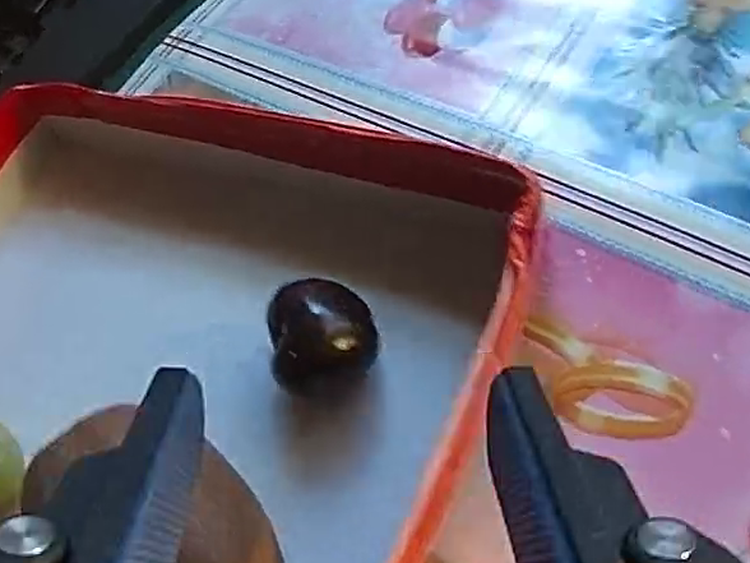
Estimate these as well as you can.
Which vertical rule-of-thirds line is the tray at (97, 243) nearer to: right or left?
Answer: left
Is the claim 'the tray at (97, 243) is not on the right side of the photo' correct?
Answer: yes
